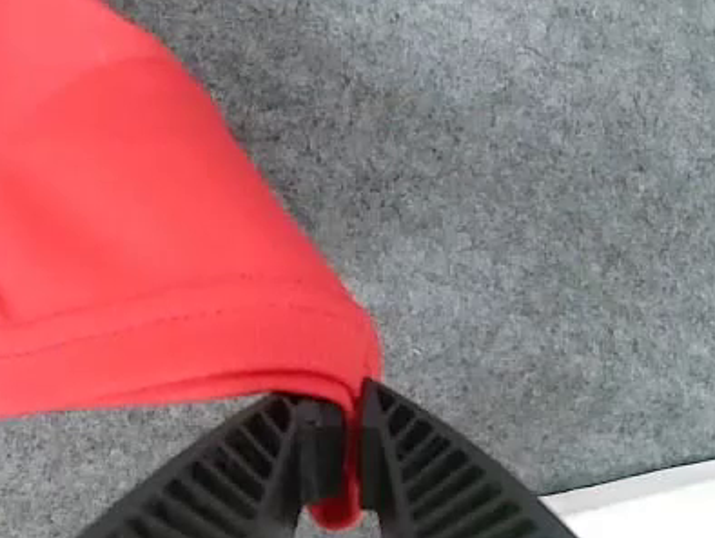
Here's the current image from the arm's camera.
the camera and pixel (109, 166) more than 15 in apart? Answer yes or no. No.
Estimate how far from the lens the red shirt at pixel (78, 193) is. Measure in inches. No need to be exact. 7 in.
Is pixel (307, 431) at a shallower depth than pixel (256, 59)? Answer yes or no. Yes.
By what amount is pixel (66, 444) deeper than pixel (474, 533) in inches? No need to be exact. 7 in.
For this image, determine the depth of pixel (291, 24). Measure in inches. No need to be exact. 12 in.
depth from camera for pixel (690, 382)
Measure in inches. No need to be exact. 13 in.
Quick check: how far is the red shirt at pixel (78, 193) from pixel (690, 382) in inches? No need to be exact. 10 in.
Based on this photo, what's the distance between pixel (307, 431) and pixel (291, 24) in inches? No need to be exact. 8 in.
